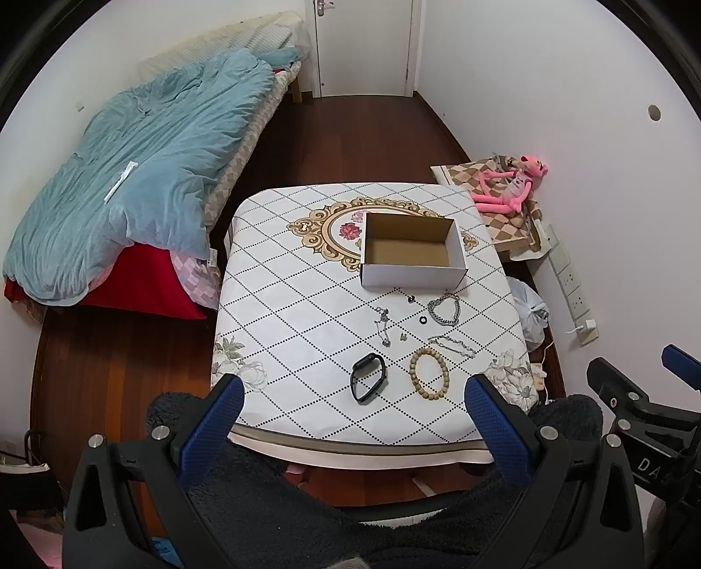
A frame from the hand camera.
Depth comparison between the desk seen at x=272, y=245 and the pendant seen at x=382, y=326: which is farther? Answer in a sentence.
Of the desk seen at x=272, y=245 and the pendant seen at x=382, y=326, the one with the larger depth is the desk.
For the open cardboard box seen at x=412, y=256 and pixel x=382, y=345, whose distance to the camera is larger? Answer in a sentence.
Comparing the open cardboard box seen at x=412, y=256 with pixel x=382, y=345, the object at greater depth is the open cardboard box seen at x=412, y=256.
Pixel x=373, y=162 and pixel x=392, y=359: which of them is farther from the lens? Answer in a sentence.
Ranking pixel x=373, y=162 and pixel x=392, y=359 by depth, the farther comes out as pixel x=373, y=162.
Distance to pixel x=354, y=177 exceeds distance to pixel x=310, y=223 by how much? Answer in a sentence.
The difference in camera distance, pixel x=354, y=177 minus pixel x=310, y=223, is 0.753 metres.
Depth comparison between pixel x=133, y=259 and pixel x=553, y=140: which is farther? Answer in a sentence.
Of pixel x=133, y=259 and pixel x=553, y=140, the one farther from the camera is pixel x=553, y=140.
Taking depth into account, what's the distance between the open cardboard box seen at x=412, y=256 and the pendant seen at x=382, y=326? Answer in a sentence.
The straight-line distance between the open cardboard box seen at x=412, y=256 and the pendant seen at x=382, y=326 is 0.160 metres.
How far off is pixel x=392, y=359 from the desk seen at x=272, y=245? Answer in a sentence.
The estimated distance from pixel x=392, y=359 to the desk seen at x=272, y=245 is 0.330 metres.
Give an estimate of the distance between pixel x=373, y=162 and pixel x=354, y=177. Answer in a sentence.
In the real scene, pixel x=373, y=162 and pixel x=354, y=177 are separated by 0.192 metres, point to point.
